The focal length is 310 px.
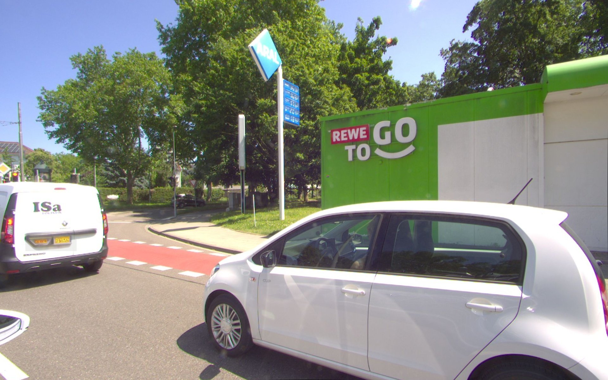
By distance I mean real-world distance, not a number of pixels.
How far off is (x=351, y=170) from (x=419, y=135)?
220cm

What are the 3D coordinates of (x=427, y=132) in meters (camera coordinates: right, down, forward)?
(3.38, -1.65, 8.50)

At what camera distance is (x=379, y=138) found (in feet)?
30.0

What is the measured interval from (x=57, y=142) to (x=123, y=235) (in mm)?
35698

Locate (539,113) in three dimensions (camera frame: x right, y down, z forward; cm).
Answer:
(545, -184, 720)

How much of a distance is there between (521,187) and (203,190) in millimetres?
64291

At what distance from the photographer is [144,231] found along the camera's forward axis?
1452cm

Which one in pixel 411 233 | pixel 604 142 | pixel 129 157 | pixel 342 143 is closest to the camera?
pixel 411 233

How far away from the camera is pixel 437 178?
27.6ft

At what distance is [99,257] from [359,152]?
23.2 ft

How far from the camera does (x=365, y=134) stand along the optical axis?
30.7 feet

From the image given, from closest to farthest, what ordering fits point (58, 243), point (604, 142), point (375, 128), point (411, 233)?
point (411, 233) < point (58, 243) < point (604, 142) < point (375, 128)

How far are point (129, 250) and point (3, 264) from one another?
4.00m

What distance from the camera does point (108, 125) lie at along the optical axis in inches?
1470

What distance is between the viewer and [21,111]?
32.0m

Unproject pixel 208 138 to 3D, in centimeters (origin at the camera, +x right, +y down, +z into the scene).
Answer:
(-689, -393, 2233)

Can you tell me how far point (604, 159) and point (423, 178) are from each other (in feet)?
12.3

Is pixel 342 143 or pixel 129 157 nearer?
pixel 342 143

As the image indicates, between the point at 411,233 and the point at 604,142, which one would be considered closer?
the point at 411,233

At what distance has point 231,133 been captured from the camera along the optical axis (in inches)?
998

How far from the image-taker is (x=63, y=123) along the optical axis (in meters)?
35.6

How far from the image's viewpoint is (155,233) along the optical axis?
1356 centimetres
